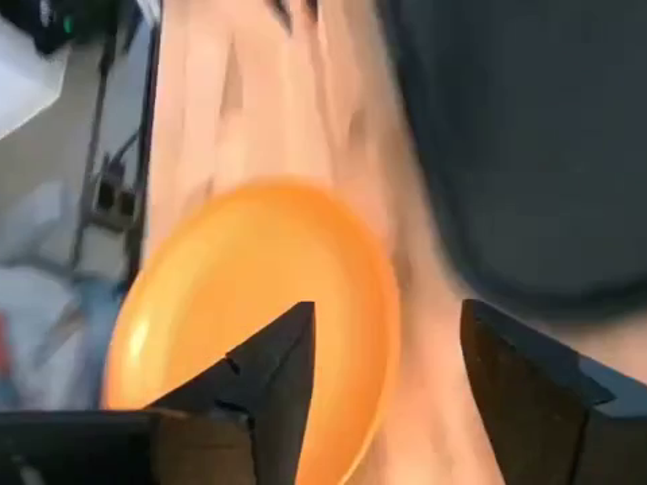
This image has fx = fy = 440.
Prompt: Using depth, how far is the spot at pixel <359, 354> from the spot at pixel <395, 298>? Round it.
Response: 0.05 m

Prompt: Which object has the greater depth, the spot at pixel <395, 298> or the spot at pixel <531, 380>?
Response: The spot at pixel <395, 298>

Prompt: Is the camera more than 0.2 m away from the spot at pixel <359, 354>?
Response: Yes

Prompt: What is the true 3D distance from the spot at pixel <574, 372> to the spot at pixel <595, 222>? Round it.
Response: 0.21 m

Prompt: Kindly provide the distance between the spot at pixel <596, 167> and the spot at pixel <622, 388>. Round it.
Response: 0.23 m

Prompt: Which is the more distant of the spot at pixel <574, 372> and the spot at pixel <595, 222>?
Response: The spot at pixel <595, 222>

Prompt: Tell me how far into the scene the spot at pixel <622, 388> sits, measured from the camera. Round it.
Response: 0.06 m

